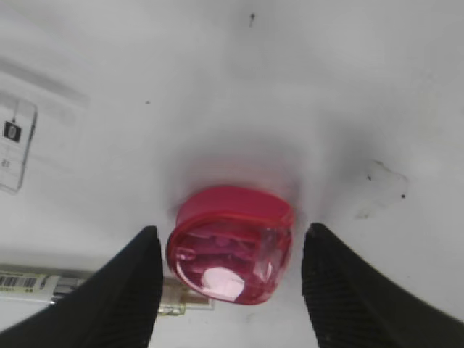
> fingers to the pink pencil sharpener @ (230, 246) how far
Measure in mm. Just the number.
6
